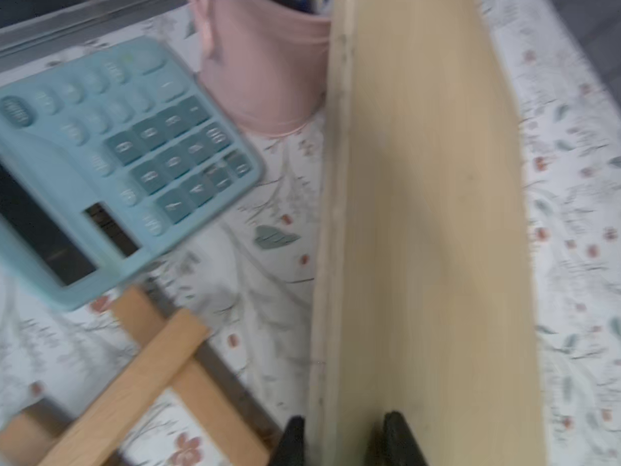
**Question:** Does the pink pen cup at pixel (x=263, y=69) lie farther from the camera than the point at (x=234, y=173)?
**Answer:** No.

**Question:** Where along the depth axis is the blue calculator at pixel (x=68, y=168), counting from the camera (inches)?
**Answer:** 8.0 inches.

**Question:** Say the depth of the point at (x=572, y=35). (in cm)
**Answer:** 41.3 centimeters.

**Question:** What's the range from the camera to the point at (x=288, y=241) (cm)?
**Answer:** 25.5 centimeters.

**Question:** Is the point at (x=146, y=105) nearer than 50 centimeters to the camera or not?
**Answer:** Yes.

